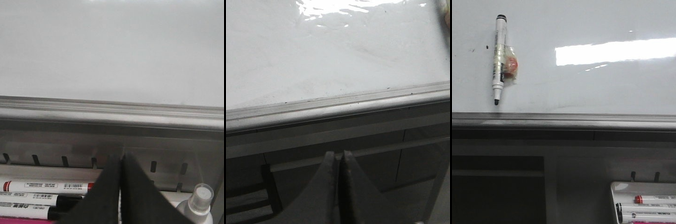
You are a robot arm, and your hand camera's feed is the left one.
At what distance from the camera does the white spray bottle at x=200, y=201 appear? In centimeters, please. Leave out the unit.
22.3
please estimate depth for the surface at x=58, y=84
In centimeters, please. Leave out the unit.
21.7
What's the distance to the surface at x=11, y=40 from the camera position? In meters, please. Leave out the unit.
0.224
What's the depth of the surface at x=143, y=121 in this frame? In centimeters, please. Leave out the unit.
20.4
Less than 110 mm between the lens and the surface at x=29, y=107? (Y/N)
N.
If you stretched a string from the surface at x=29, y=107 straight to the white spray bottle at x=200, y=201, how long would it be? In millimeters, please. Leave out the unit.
177
